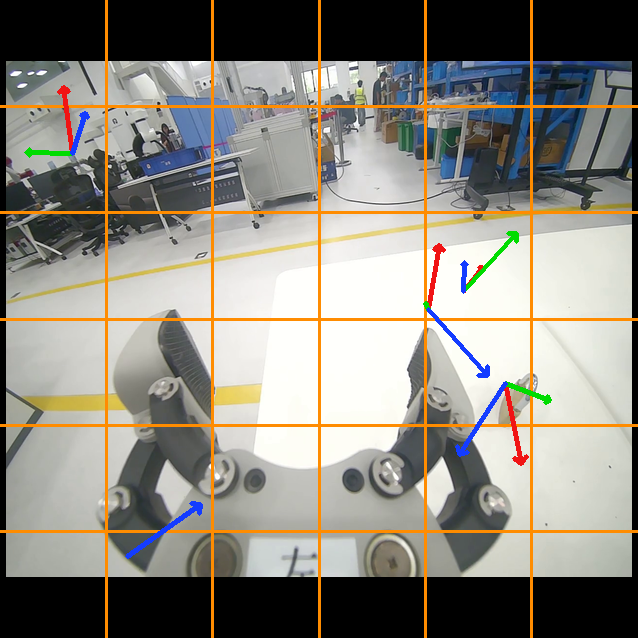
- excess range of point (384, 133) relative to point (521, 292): 467.0 centimetres
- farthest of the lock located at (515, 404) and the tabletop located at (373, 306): the tabletop
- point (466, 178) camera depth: 259.0 centimetres
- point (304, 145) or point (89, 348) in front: point (89, 348)
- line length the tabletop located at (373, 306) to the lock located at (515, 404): 23.3 centimetres
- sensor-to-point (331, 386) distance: 31.4 centimetres
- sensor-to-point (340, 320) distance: 39.4 centimetres
